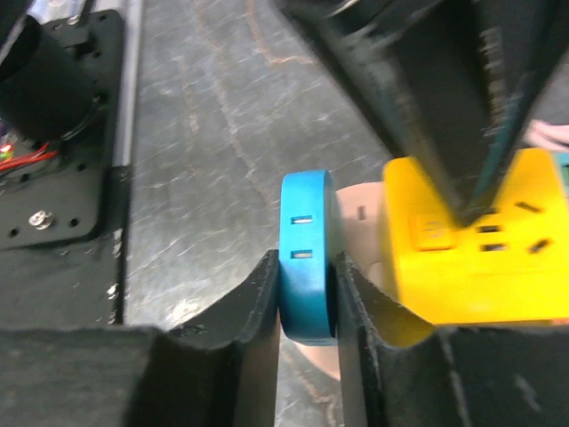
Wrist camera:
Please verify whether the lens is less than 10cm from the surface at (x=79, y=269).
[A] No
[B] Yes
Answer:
A
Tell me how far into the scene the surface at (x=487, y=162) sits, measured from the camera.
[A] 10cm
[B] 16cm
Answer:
A
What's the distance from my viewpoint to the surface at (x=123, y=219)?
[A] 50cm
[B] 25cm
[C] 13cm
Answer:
B
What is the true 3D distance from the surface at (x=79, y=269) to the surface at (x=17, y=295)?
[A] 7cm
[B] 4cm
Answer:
B
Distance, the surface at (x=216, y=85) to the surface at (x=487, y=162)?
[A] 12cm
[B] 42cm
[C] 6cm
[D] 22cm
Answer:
D
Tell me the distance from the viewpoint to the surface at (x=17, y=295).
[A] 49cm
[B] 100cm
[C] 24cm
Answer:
C
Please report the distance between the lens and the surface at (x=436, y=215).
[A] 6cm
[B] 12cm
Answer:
B
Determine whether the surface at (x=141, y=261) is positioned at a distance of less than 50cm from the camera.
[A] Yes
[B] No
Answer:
A
